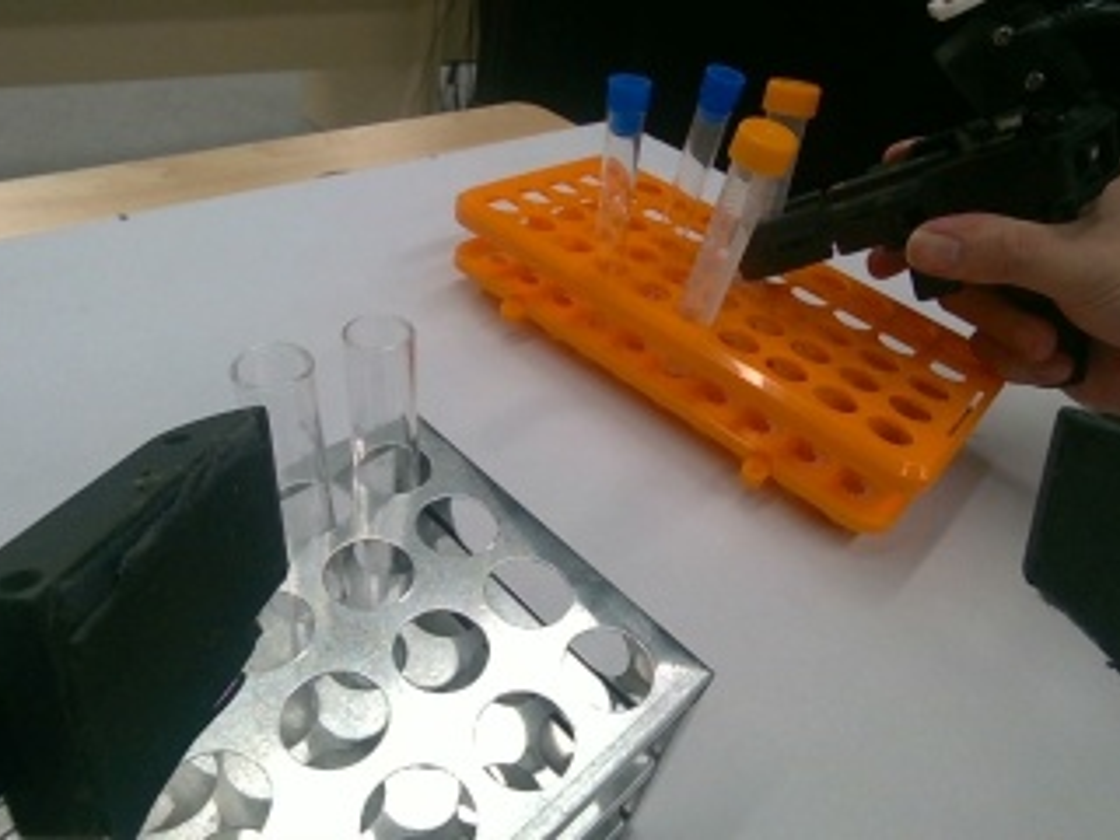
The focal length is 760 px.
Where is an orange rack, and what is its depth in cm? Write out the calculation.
Position in the image: (824, 379)
Edges: (455, 206), (952, 457)
Span in the image = √((952 − 455)² + (457 − 206)²) = 557 px
Real span ≈ 24.0 cm
Distance = focal length × real span ÷ span in the image = 760 × 24.0 ÷ 557 = 32.7 cm
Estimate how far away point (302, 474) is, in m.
0.158
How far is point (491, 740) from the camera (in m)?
0.139
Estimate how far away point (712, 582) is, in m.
0.273
